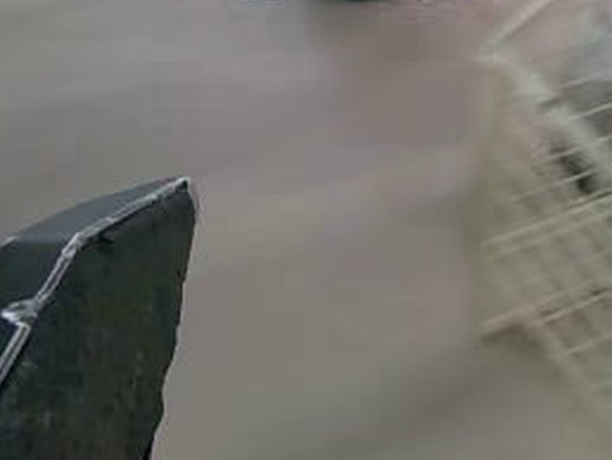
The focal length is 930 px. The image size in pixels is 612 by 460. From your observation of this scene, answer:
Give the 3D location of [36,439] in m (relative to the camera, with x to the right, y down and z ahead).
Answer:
(-0.019, 0.015, 0.072)

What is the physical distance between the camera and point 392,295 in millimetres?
299

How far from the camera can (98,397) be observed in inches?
3.22

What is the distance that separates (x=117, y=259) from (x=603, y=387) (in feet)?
0.709

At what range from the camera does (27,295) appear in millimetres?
75

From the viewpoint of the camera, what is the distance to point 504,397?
0.271 metres

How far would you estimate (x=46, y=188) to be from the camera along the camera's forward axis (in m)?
0.341

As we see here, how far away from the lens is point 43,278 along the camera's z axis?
0.076 meters

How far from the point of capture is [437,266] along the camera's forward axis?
307 millimetres

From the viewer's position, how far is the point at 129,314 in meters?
0.089

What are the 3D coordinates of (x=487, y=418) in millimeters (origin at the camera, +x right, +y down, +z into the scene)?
(51, 53, 267)

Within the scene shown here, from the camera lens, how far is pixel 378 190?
0.332 meters

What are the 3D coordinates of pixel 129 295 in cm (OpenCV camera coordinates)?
(-1.6, 0.6, 8.9)
